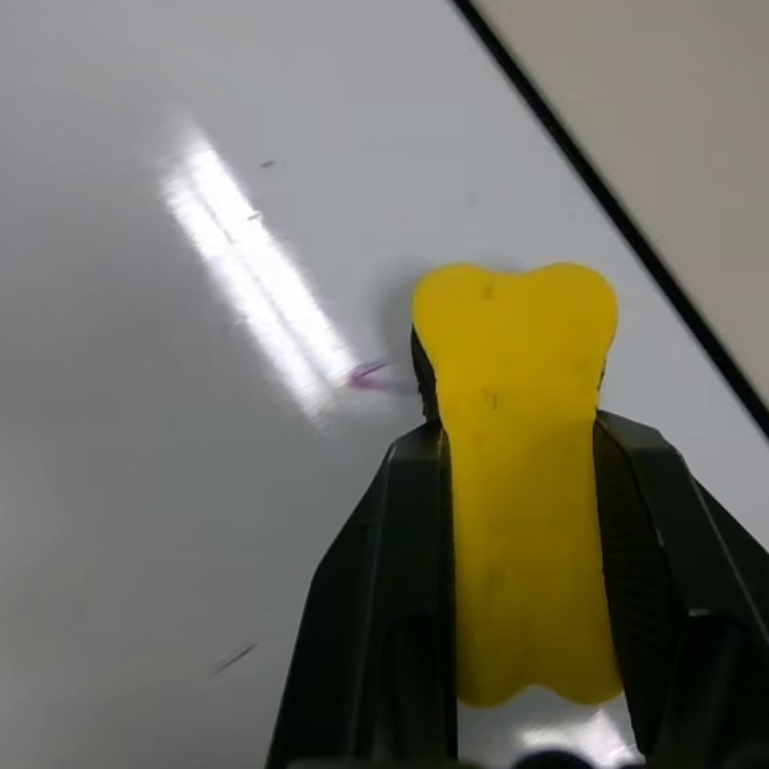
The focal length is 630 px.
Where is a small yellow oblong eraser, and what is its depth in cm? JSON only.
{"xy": [516, 481], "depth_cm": 8.6}
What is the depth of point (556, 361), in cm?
9.3
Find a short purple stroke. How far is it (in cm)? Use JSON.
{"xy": [370, 372], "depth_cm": 10.7}
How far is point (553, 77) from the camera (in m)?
0.12
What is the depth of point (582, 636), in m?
0.08
